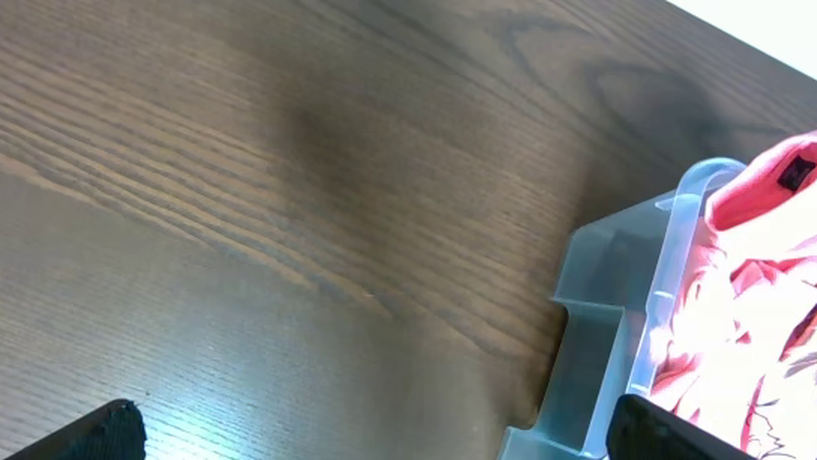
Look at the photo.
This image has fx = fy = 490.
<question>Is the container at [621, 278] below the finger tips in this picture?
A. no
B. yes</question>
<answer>A.</answer>
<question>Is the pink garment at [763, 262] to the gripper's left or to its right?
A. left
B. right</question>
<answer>B.</answer>
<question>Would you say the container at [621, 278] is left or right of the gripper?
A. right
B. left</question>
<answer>A.</answer>
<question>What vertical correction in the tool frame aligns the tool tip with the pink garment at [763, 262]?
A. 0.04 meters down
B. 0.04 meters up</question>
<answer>A.</answer>
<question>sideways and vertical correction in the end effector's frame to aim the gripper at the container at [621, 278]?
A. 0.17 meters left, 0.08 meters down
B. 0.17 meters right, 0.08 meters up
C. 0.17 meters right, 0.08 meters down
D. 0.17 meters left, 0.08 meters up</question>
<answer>C.</answer>
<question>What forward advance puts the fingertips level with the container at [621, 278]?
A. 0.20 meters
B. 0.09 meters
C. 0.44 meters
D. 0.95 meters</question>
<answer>A.</answer>
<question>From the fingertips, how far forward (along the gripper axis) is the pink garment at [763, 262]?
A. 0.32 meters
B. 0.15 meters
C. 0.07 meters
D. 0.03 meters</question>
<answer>B.</answer>
